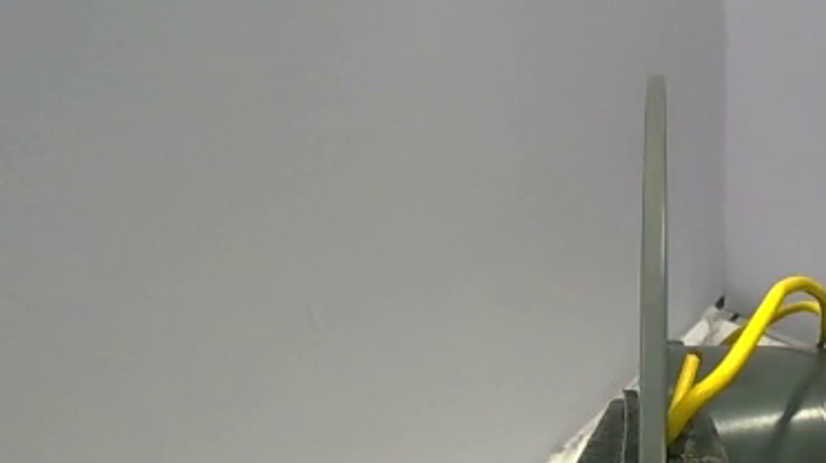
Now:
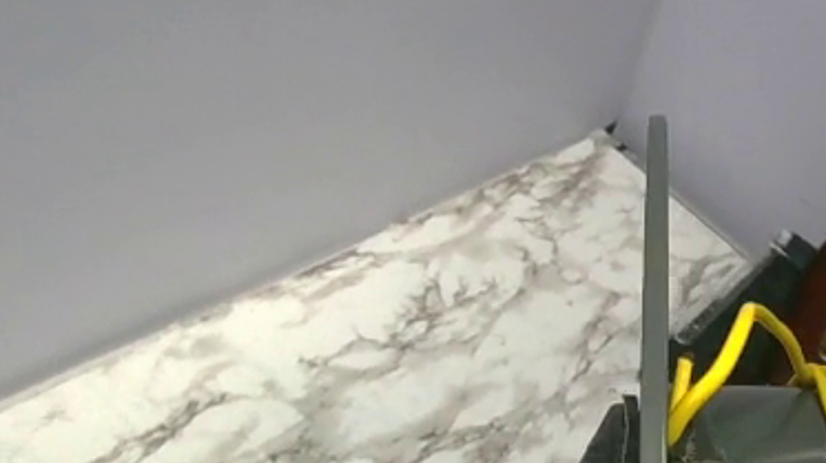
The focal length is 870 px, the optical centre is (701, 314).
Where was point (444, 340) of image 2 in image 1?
out of view
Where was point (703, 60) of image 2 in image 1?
[776, 220]
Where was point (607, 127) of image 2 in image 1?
[716, 303]
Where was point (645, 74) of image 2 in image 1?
[732, 247]
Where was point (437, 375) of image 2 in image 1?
out of view
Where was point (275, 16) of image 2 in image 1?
[404, 331]
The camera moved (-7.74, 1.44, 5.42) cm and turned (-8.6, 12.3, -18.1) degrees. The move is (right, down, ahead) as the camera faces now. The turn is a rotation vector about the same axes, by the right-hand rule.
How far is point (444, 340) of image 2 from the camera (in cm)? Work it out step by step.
In image 1: out of view, so can't triangulate
Depth by eye ≈ 78.2 cm
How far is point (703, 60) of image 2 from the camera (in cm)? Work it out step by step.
In image 1: (776, 220)
Lens distortion: small
Without the rotation = (776, 220) rotated by (8.6, -12.3, 18.1) degrees = (638, 86)
Parallax in x = 638 - 703 = -65 px
Pixels from centre = 638 - 701 = -63 px
Depth = (focal length · move right - pixels from centre · move ahead) / parallax = (870 · (-7.74) - (-63) · 5.42) / (-65) = (-6733.8 - (-341.46)) / (-65) = -6392.34 / (-65) = 98.3 cm
